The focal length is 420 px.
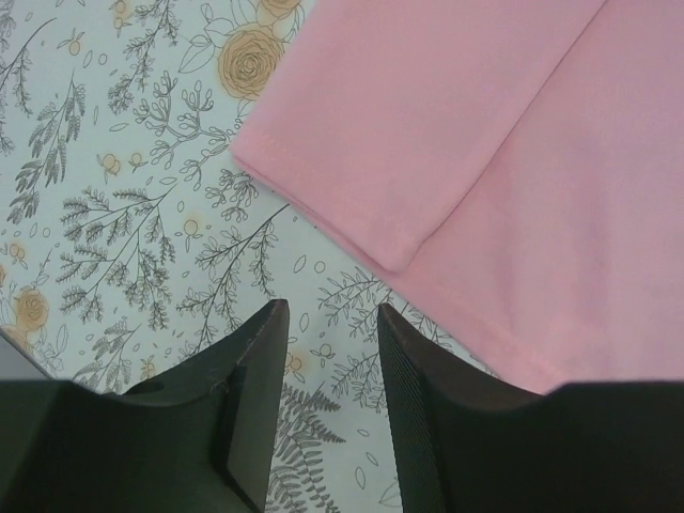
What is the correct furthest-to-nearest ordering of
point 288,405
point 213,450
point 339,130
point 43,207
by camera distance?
point 43,207, point 288,405, point 339,130, point 213,450

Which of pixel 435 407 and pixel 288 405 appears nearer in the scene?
pixel 435 407

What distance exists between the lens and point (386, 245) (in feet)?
0.697

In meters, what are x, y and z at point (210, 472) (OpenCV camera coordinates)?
(-0.019, 0.032, 0.063)

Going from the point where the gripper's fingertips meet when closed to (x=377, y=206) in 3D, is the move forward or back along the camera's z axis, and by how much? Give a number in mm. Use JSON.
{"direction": "forward", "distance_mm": 63}

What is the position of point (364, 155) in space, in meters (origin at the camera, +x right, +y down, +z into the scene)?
(0.016, -0.053, 0.211)

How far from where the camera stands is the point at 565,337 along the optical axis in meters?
0.193

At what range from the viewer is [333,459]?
23.1 centimetres

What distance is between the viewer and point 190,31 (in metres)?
0.232

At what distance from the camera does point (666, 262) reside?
0.588 feet

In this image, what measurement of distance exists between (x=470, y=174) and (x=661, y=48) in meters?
0.090

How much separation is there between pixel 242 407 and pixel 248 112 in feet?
0.609

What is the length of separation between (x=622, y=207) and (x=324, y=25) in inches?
6.53

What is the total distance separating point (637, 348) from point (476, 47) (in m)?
0.155

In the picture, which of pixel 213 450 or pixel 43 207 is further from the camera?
pixel 43 207

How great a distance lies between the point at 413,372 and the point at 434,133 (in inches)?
5.79

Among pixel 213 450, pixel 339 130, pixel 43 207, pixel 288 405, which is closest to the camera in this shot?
pixel 213 450

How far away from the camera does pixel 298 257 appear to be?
0.226 metres

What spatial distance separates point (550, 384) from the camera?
0.197 meters

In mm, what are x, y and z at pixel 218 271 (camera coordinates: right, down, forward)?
(-66, 7, 240)

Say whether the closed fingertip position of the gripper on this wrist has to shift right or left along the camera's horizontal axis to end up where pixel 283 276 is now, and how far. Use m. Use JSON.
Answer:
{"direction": "left", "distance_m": 0.026}

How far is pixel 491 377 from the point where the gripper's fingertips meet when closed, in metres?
0.075

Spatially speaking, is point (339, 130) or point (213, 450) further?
point (339, 130)

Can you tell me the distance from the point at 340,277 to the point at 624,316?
133mm

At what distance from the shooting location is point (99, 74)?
0.251 m

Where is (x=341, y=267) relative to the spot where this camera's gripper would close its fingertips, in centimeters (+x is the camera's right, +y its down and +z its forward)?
(0.5, -1.4, 7.1)

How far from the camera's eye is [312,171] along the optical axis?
8.64 inches
